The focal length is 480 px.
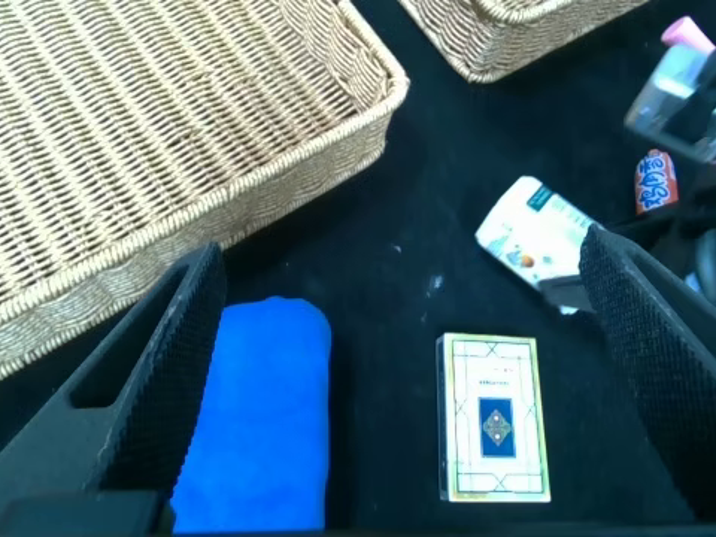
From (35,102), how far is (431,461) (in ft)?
1.140

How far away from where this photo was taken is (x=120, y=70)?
34.2cm

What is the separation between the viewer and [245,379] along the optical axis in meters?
0.235

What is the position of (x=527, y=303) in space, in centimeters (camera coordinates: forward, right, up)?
(32.9, 11.6, -2.4)

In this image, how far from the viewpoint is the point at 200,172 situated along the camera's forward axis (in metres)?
0.324

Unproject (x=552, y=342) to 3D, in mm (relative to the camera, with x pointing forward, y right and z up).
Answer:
(322, 131, -50)

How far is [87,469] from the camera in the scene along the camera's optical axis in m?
0.067

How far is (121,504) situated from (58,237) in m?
0.283

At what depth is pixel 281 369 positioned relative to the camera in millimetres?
240

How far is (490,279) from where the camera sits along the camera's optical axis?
332 millimetres

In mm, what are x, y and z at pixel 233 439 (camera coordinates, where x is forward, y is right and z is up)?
(228, -59, -81)

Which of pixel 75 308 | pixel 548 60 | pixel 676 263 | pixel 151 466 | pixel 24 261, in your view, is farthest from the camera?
pixel 548 60

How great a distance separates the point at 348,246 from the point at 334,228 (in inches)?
0.62

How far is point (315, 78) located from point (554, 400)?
0.930ft

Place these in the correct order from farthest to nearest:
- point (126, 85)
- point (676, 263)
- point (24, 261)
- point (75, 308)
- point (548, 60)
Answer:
point (548, 60) > point (126, 85) > point (24, 261) > point (75, 308) > point (676, 263)

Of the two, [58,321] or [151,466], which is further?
[58,321]

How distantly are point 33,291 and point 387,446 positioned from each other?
0.660 feet

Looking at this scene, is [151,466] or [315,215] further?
[315,215]

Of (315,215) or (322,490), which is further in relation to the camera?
(315,215)

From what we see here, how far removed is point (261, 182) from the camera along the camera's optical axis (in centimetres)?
26.7

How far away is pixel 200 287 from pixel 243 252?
210 millimetres

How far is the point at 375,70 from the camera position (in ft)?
1.034

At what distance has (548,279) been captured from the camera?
0.297 meters
